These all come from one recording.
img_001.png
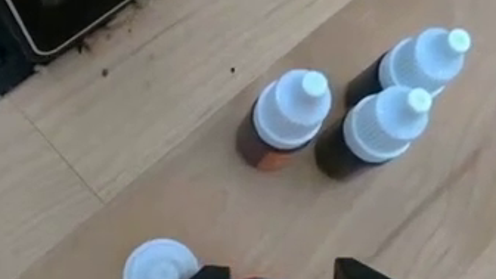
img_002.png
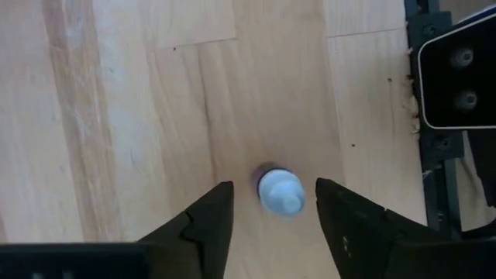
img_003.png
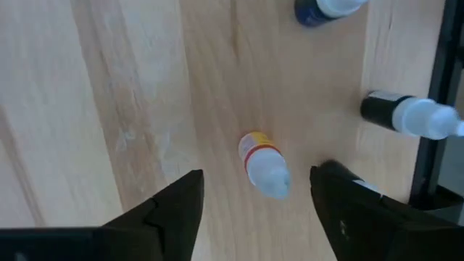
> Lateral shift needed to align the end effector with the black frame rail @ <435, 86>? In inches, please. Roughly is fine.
right: 4 inches
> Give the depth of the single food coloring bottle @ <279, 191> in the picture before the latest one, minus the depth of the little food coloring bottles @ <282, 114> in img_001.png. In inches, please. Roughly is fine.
-1 inch
